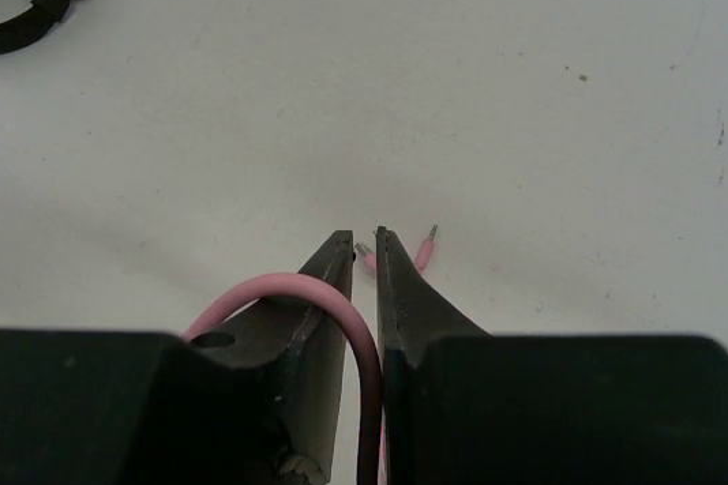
Figure out the distance from the fingertips to the plugs near [424, 249]. (Unit: metres) -> Approximately 0.240 m.
